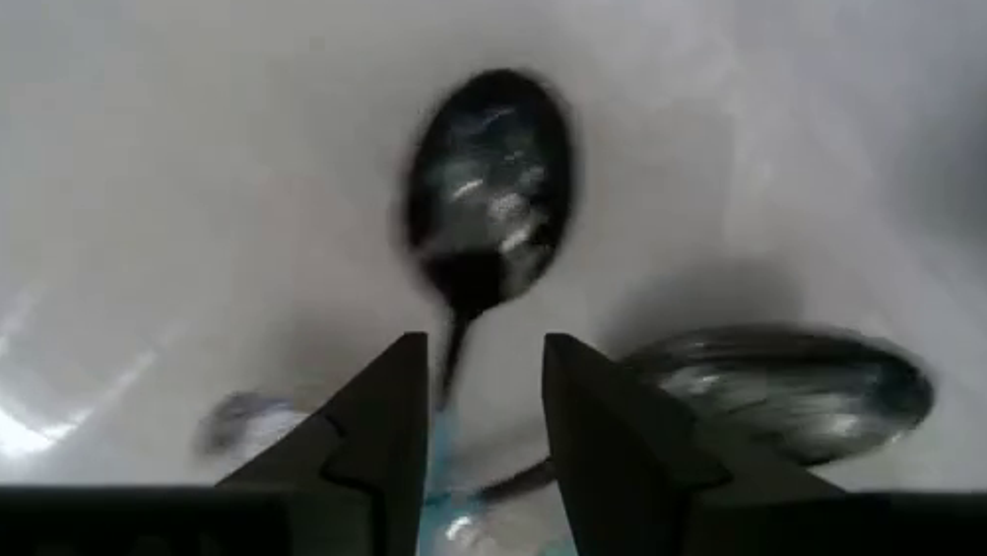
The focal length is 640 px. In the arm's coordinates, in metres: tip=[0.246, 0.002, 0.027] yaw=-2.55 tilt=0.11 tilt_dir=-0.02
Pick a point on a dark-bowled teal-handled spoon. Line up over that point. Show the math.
Dark-bowled teal-handled spoon: at (483, 190)
Where the gripper would land: (484, 317)
Error right in the picture ≈ -0.001 m
Error up in the picture ≈ 0.026 m
Picture right, in the arm's axes = (cos(yaw), sin(yaw)) = (cos(-2.55), sin(-2.55)) = (-0.830, -0.558)
Picture up, in the arm's axes = (-sin(yaw), cos(yaw)) = (0.558, -0.830)
Move = error right · picture right + error up · picture up = -0.001 · (-0.830, -0.558) + 0.026 · (0.558, -0.830) = (0.015, -0.021) m
New position = tip + move = (0.246, 0.002) + (0.015, -0.021) = (0.261, -0.019) m
Distance to move = √(0.015² + (-0.021)²) = 0.026 m
Already lined up (within 0.02 m)? 0.026 ≥ 0.02, so no
